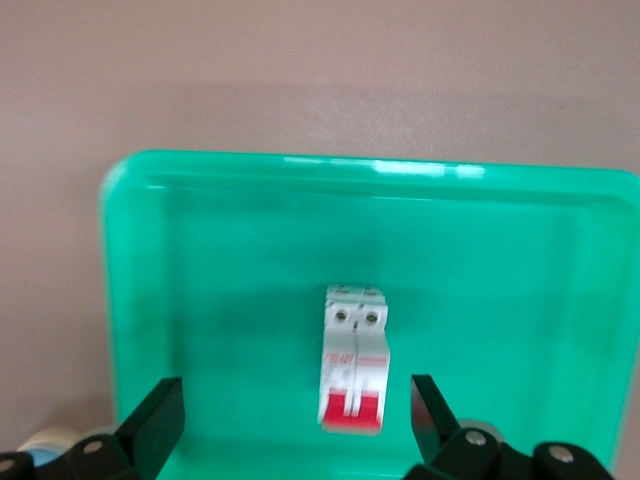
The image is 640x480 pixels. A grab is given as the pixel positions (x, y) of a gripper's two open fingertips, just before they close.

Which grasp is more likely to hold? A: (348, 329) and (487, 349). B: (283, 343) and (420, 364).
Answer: B

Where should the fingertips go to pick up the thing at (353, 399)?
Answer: [[303, 351], [401, 357]]

